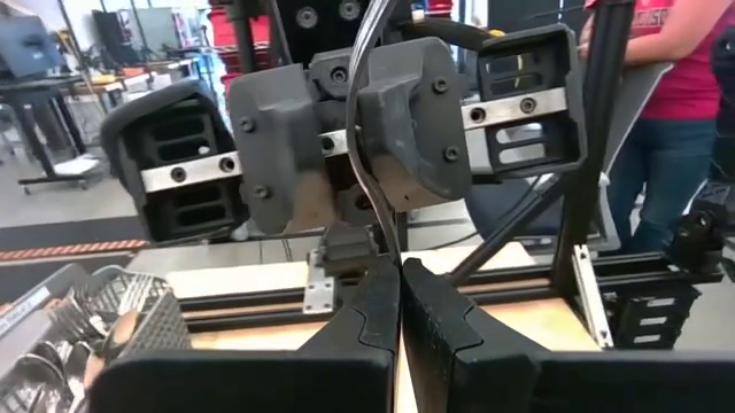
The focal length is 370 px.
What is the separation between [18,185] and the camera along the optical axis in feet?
11.848

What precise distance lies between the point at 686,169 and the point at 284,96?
1.516 meters

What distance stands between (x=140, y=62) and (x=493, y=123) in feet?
17.081

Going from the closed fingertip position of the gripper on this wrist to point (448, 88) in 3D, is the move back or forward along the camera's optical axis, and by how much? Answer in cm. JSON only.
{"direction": "forward", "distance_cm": 2.2}

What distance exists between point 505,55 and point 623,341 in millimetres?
702

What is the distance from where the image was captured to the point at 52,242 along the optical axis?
8.549 feet

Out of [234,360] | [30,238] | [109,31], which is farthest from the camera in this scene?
[109,31]

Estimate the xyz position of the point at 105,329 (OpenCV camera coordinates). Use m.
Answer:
(-0.306, 0.138, 0.424)

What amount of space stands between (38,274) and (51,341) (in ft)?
8.413

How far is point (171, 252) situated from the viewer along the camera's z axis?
2.416m

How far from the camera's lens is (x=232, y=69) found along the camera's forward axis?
215.3 cm

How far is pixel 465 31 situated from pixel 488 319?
13.1 centimetres

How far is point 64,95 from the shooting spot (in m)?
3.470

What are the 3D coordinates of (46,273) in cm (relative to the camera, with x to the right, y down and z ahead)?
(-200.4, 39.2, 227.6)

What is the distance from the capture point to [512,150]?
0.164 m

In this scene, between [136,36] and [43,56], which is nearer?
[43,56]

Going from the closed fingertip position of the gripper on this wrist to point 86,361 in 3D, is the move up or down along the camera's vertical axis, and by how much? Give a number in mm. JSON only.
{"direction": "down", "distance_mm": 140}

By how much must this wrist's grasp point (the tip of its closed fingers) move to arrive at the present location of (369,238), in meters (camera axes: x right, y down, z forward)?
(-0.012, 0.024, 0.467)

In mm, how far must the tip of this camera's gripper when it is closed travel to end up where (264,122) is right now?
72

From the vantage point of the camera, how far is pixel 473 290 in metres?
0.643

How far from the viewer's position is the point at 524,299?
63.4cm

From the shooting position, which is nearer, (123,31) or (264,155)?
(264,155)

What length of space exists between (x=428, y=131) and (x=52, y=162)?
459.5cm

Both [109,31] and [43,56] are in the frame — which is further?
[109,31]

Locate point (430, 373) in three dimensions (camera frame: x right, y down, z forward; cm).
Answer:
(1.3, 3.5, 7.9)

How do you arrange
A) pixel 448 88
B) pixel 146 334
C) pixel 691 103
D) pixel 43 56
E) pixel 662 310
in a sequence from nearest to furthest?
pixel 448 88, pixel 146 334, pixel 662 310, pixel 691 103, pixel 43 56

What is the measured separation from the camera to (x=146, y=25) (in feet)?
13.835
